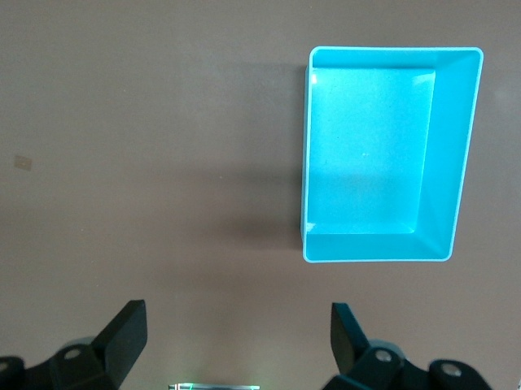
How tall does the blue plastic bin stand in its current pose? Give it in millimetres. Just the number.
92
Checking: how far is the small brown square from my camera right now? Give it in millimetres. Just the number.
558
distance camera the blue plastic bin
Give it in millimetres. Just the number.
558
